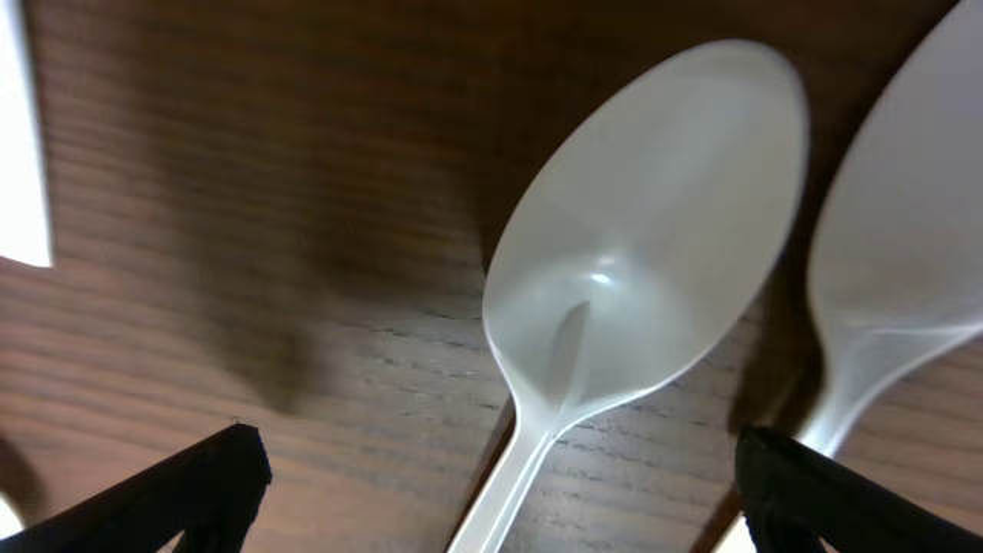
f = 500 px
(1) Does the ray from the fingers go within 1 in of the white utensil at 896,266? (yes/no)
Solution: No.
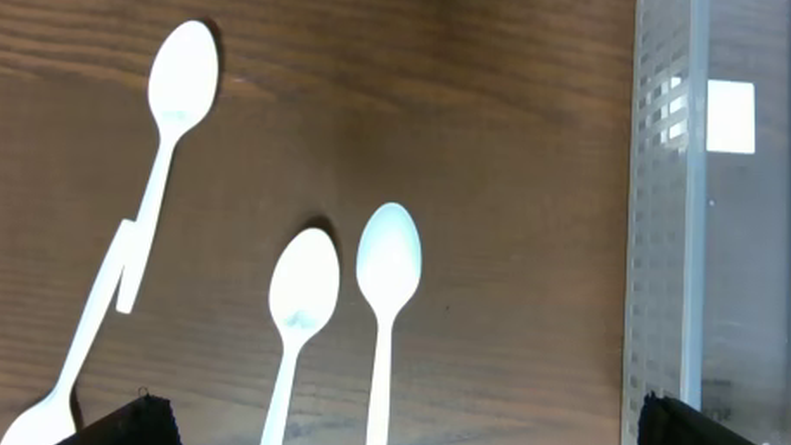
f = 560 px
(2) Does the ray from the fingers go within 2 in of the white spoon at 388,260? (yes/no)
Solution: No.
